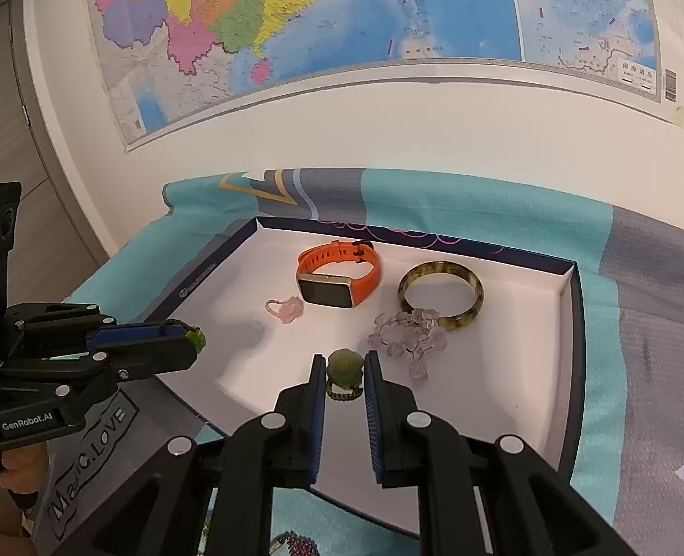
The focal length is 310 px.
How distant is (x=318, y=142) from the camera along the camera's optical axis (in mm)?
325

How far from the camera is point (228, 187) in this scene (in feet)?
1.362

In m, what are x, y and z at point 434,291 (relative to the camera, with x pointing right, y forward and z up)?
(0.068, 0.215, -0.010)

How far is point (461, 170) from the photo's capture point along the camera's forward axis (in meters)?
0.263

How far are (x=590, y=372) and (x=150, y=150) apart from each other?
0.749 m

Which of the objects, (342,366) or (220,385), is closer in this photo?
(342,366)

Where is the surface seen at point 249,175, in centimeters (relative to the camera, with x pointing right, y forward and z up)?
(-12.8, 39.0, 14.2)

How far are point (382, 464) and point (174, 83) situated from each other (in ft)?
1.759

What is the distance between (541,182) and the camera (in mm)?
225

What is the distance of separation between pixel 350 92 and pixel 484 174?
0.508 feet

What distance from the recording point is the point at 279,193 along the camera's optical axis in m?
0.375

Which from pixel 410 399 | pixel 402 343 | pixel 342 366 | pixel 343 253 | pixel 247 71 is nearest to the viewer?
pixel 410 399

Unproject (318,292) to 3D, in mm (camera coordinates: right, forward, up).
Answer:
(-17, 220, -10)

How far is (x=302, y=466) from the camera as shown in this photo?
0.214ft

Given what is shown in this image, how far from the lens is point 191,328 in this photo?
14.6 cm

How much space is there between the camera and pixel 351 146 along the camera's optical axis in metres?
0.309

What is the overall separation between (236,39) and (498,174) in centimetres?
33.3

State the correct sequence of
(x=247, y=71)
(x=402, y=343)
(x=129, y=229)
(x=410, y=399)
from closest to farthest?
(x=410, y=399)
(x=402, y=343)
(x=247, y=71)
(x=129, y=229)

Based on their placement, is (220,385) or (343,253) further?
(343,253)

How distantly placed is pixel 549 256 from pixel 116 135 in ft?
2.842

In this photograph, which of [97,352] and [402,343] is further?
[402,343]

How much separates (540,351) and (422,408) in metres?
0.085

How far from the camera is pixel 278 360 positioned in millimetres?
199
